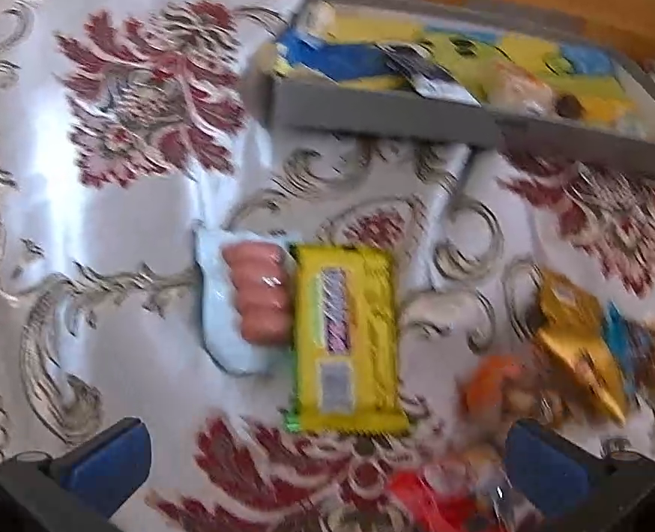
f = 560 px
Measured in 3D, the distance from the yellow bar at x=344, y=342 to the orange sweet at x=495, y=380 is 0.079m.
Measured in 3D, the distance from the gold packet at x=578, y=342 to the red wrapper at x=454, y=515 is 0.115m.
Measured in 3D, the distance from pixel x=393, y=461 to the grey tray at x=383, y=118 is 0.239m.
